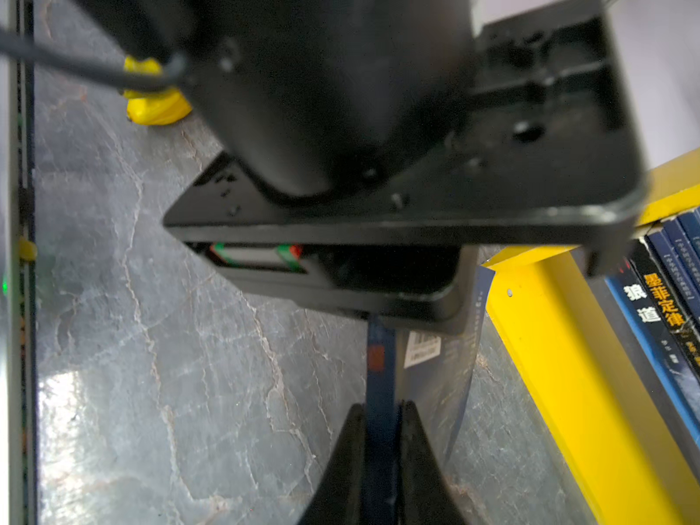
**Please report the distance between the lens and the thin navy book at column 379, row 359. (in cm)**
7.7 cm.

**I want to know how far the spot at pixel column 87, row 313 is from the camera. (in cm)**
21.3 cm.

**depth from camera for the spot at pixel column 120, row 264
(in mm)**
225 mm.

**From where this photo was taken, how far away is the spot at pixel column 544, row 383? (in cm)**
32.6 cm.

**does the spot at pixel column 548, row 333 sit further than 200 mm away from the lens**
Yes.

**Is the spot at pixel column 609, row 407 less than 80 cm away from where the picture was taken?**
Yes.

